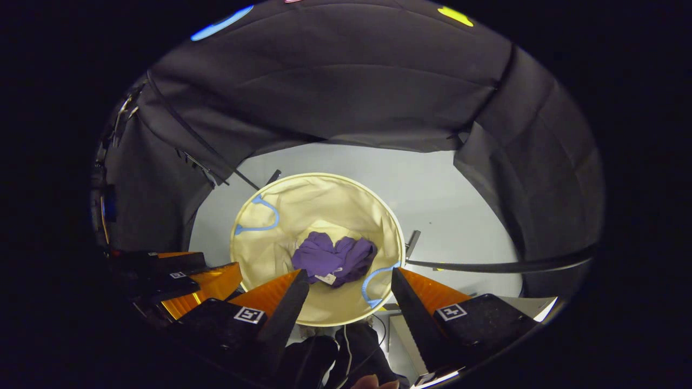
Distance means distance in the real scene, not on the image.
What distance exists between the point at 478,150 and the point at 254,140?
4.036 feet

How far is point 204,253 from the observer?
76.3 cm

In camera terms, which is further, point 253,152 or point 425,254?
point 253,152

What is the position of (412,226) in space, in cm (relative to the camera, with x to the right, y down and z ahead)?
(29.1, 13.9, 72.5)

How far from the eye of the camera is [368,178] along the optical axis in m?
0.83

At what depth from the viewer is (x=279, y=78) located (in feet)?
1.54

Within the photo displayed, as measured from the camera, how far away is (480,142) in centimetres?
67.6

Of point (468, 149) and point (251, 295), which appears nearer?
point (251, 295)

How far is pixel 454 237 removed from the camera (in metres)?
0.69

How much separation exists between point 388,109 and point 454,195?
0.58 metres

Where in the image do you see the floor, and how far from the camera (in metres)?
[448,199], 0.757 metres

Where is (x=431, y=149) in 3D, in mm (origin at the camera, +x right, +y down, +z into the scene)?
(473, -309, 849)

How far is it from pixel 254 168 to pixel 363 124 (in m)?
0.69

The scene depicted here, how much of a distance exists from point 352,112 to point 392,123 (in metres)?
0.22

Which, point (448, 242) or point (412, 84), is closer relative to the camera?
point (412, 84)

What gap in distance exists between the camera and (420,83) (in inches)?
20.37

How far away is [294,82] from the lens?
0.51 metres

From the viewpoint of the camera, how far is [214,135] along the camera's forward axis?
688mm
